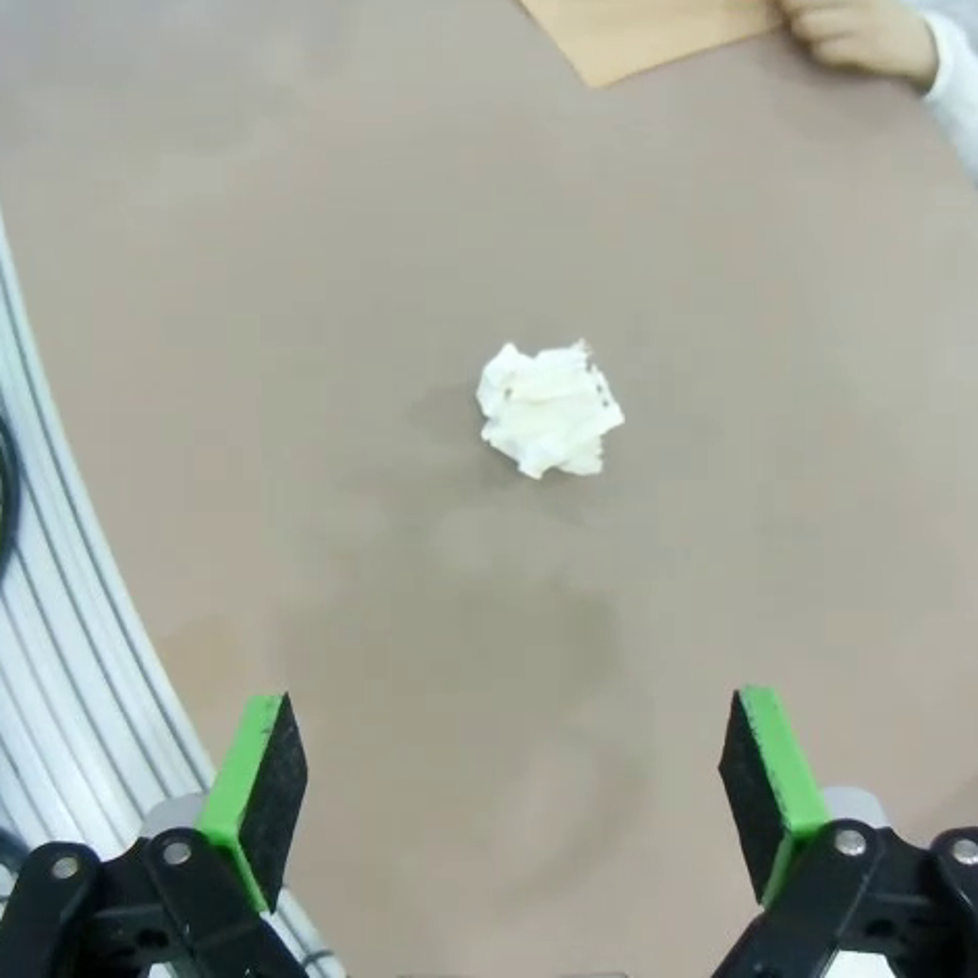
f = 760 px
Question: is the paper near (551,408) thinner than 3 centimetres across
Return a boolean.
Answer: false

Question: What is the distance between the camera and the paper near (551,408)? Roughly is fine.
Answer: 36 centimetres

